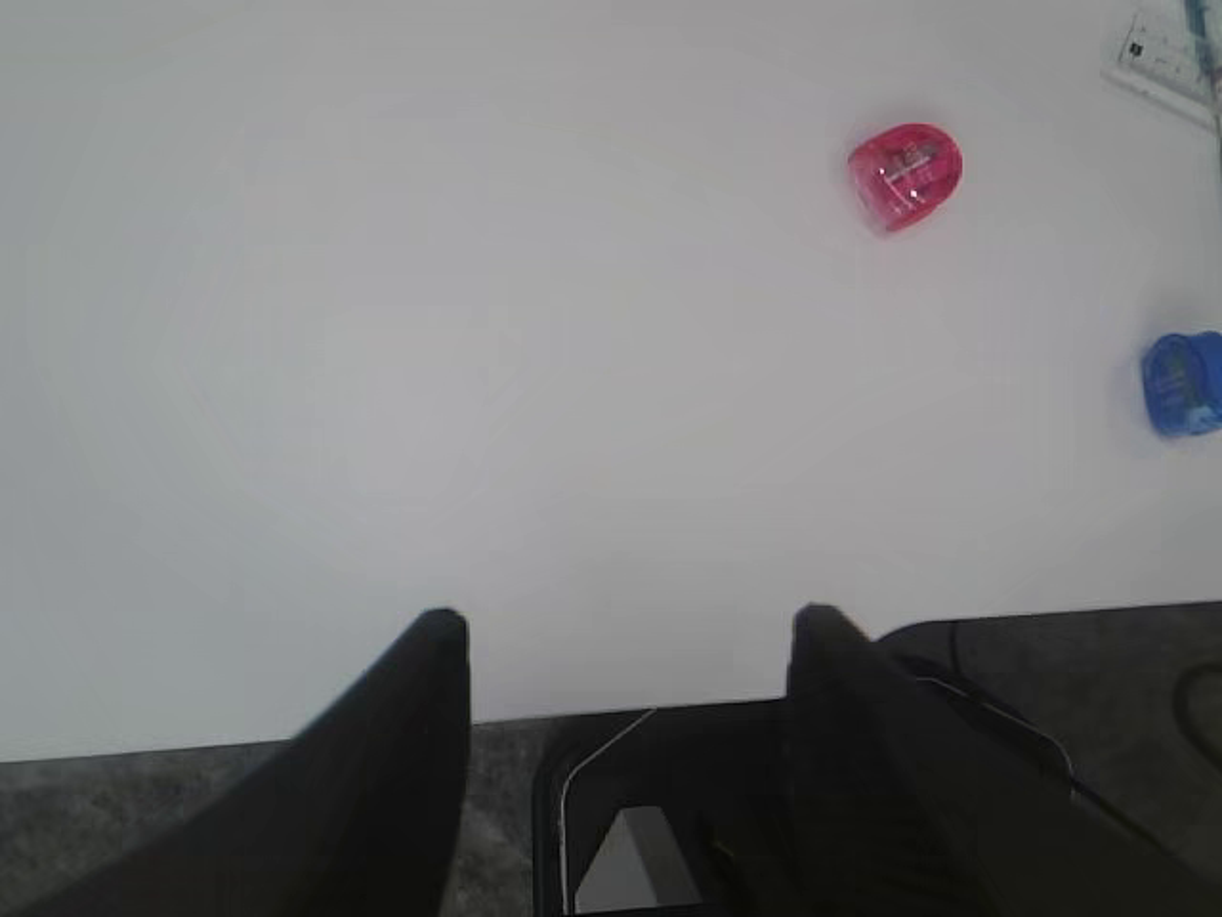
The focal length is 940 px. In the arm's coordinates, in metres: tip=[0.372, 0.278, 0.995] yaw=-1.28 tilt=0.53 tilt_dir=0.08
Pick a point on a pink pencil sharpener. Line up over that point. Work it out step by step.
Pink pencil sharpener: pixel (905, 170)
Spot straight below the gripper: (546, 603)
Gap right in the picture: about 0.137 m
Gap up in the picture: about 0.168 m
Picture right, in the arm's axes = (cos(yaw), sin(yaw)) = (cos(-1.28), sin(-1.28)) = (0.287, -0.958)
Picture up, in the arm's axes = (-sin(yaw), cos(yaw)) = (0.958, 0.287)
Move = gap right * picture right + gap up * picture up = 0.137 * (0.287, -0.958) + 0.168 * (0.958, 0.287) = (0.200, -0.083) m
Target = tip + move = (0.372, 0.278) + (0.200, -0.083) = (0.572, 0.195) m
Distance to move = sqrt(0.200^2 + (-0.083)^2) = 0.217 m
Lined up already (within 0.02 m)? 0.217 >= 0.02, so no
